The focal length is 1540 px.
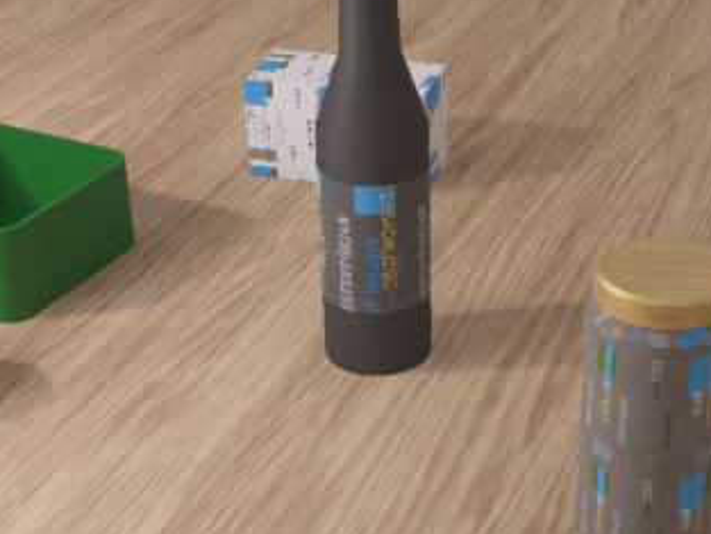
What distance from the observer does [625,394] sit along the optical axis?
64.6 centimetres

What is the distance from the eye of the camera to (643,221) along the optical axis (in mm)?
998

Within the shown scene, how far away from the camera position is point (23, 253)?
89.4 centimetres

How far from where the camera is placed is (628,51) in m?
1.27

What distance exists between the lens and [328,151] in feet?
2.60

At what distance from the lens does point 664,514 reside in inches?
26.36

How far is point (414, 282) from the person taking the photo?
82.6 centimetres
